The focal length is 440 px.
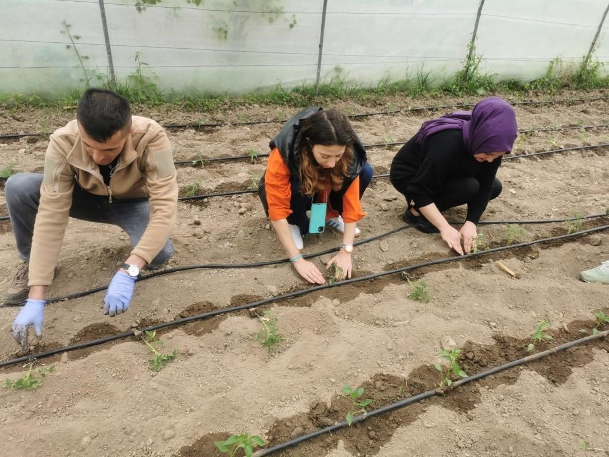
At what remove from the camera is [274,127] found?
179 inches

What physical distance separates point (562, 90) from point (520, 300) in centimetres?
554

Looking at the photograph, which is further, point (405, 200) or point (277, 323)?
point (405, 200)

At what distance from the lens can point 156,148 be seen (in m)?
2.02

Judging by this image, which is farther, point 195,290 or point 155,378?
point 195,290

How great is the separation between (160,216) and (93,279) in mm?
752

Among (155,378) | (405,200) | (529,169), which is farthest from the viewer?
(529,169)

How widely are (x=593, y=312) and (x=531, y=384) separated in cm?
74

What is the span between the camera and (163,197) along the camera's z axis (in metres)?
2.02

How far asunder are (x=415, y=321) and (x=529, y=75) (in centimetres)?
594

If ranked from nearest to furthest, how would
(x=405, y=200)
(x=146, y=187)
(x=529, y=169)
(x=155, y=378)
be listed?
(x=155, y=378), (x=146, y=187), (x=405, y=200), (x=529, y=169)

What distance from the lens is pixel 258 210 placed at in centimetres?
315

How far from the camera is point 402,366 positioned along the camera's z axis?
2.03m

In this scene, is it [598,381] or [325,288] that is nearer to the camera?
[598,381]

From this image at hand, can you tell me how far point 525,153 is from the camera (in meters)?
4.35

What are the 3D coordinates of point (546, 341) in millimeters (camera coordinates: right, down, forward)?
(1207, 566, 2193)

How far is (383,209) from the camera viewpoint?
327 centimetres

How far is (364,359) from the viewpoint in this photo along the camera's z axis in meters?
2.04

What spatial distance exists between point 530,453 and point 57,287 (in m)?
2.36

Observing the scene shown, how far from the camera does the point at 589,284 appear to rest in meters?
2.55

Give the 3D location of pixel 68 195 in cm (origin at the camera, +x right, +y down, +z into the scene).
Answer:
(-106, -15, 198)

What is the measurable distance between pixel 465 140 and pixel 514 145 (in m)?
2.31

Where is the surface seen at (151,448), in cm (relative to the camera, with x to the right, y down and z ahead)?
(-58, 83, 167)
